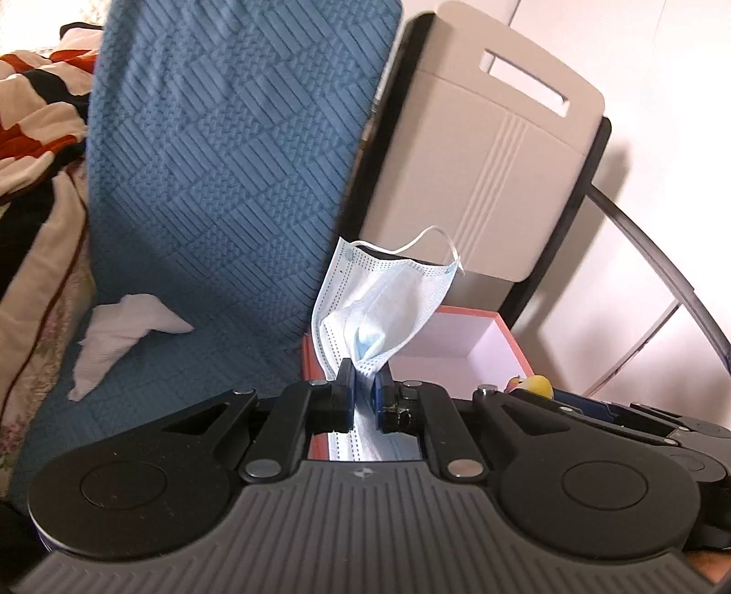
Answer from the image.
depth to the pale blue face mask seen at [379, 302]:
167 mm
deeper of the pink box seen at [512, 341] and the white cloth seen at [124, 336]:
the pink box
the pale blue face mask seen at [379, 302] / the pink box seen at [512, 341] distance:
416 mm
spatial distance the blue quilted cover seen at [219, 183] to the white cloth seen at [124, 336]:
234 mm
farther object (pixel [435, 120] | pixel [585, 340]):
pixel [585, 340]
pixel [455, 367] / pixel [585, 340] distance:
248 mm
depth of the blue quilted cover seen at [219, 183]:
375 mm
